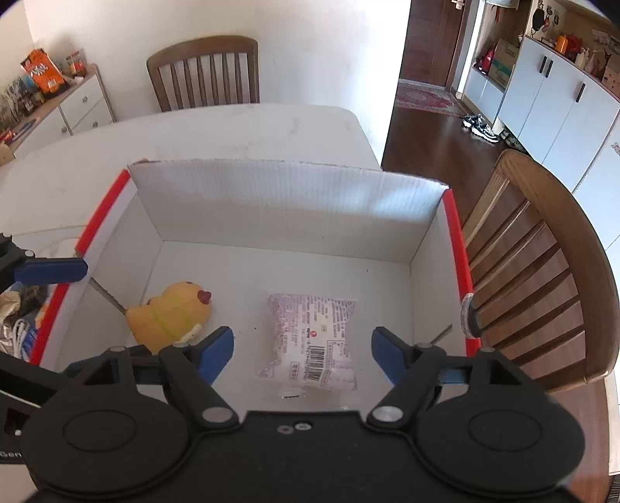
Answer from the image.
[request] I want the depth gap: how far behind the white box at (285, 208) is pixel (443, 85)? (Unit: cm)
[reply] about 203.3 cm
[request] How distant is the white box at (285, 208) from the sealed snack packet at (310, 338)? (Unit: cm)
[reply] about 11.3 cm
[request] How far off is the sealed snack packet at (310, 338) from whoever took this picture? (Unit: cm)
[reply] about 20.0 cm
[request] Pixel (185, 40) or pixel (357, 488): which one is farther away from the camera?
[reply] pixel (185, 40)
